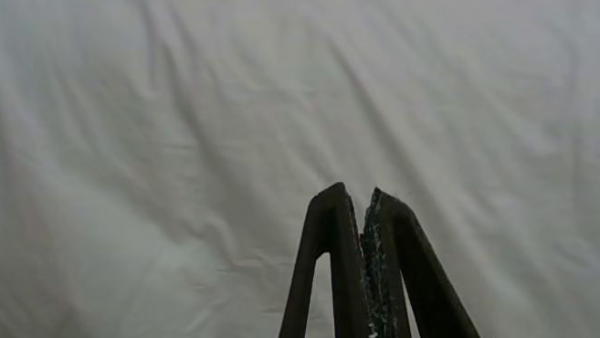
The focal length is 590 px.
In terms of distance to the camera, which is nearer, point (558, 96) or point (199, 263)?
point (558, 96)

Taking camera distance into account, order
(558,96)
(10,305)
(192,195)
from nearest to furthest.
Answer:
(558,96) → (192,195) → (10,305)

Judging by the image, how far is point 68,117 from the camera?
0.511m

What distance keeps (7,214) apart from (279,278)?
0.251 meters

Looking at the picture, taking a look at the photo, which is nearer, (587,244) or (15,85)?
(587,244)

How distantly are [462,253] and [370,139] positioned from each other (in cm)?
11.9

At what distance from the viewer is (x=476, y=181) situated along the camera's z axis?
0.469m

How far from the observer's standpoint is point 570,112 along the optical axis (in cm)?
46.6

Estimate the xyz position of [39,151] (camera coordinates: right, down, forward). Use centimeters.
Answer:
(-22.1, -1.4, 51.5)

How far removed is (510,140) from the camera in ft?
1.535

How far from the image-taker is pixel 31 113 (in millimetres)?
515

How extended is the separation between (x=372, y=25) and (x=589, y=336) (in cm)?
32.6

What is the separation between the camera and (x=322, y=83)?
47.9 cm

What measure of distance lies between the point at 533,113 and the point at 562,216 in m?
0.087

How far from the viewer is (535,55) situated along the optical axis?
1.555ft

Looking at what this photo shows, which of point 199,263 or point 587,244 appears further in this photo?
point 199,263

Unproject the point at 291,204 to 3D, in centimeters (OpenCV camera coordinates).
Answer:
(-0.6, 2.9, 48.0)

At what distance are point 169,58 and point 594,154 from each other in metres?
0.350

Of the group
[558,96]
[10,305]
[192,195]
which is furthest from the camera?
[10,305]

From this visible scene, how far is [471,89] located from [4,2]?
1.323 feet

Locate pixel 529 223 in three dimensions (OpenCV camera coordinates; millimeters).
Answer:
(187, 44, 473)

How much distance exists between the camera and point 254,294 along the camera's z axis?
0.513 meters

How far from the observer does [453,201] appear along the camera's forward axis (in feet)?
1.538
